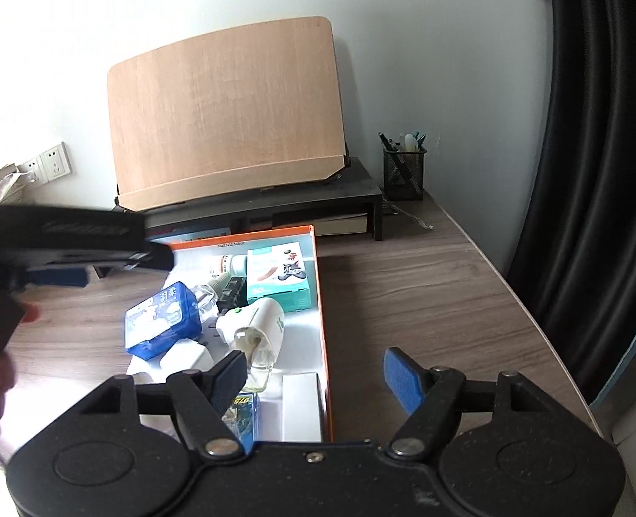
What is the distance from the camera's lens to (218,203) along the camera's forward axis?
467 mm

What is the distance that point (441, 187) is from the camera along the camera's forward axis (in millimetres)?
667

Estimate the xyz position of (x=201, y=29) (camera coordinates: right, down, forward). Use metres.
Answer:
(-0.214, -0.432, 0.448)

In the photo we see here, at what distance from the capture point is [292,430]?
185 mm

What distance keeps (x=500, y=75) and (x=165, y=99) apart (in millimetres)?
663

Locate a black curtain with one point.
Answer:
(590,193)

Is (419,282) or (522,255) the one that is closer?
(419,282)

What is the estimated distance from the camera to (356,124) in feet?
1.908

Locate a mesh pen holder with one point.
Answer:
(405,172)

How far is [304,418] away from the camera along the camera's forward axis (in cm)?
19.2

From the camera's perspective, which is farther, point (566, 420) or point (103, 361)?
point (103, 361)

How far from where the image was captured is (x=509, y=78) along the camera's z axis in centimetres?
52.5

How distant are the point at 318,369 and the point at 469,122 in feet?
1.958

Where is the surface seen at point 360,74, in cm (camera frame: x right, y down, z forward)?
(8.0, -35.0, 52.7)

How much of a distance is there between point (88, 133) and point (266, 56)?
0.432 meters

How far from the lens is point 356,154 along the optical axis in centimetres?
61.4

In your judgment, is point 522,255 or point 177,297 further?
point 522,255

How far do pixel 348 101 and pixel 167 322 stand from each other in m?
0.497

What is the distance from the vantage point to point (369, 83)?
538mm
